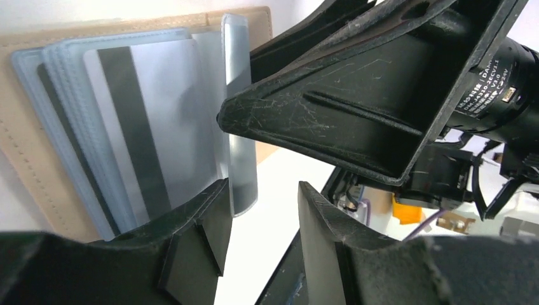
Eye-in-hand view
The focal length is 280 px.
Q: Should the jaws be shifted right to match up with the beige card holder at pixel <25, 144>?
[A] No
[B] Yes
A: A
